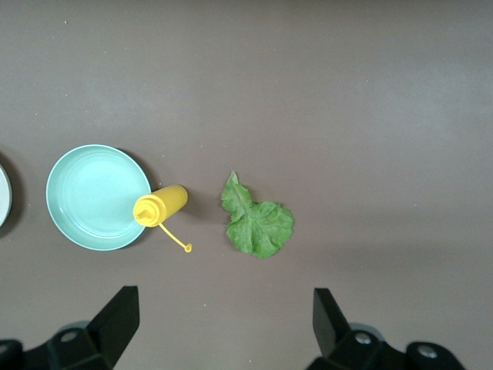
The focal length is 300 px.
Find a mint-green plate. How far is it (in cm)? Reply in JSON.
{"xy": [95, 185], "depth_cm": 56.1}
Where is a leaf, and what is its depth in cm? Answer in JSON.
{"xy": [259, 229], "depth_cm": 55.7}
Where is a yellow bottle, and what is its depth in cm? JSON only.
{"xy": [155, 207], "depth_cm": 41.5}
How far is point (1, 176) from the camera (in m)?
0.556
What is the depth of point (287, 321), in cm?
59.2
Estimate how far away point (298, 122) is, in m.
0.538
